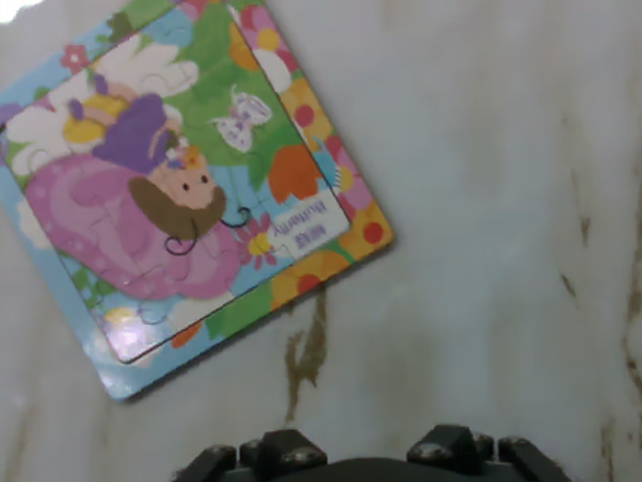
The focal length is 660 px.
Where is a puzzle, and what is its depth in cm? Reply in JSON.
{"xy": [172, 172], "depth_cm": 28.7}
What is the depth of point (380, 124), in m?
0.278
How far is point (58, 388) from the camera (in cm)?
30.4
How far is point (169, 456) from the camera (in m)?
0.299
